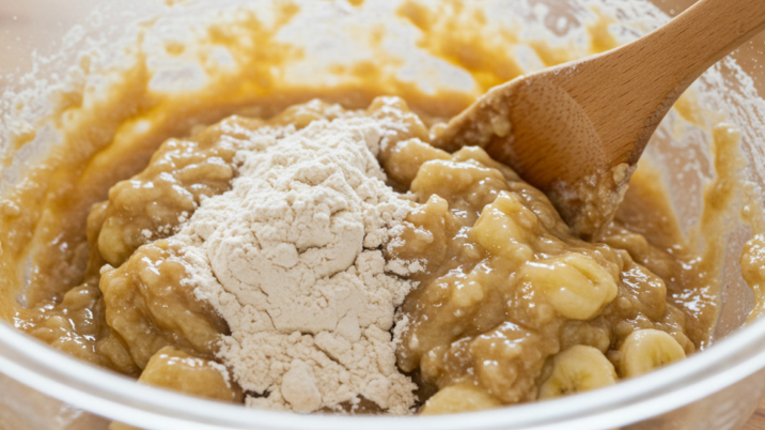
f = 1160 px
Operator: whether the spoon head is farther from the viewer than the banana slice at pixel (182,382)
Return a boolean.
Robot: True
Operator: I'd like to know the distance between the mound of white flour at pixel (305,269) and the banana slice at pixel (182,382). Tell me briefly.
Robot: My estimate is 1.5 inches.
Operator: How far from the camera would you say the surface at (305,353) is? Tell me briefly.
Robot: That's 10.3 inches.
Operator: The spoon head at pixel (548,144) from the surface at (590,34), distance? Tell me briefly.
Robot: The distance is about 2.3 inches.
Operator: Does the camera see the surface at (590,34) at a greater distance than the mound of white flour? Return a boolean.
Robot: True
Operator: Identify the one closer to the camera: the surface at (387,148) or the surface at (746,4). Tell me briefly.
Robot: The surface at (746,4) is closer to the camera.
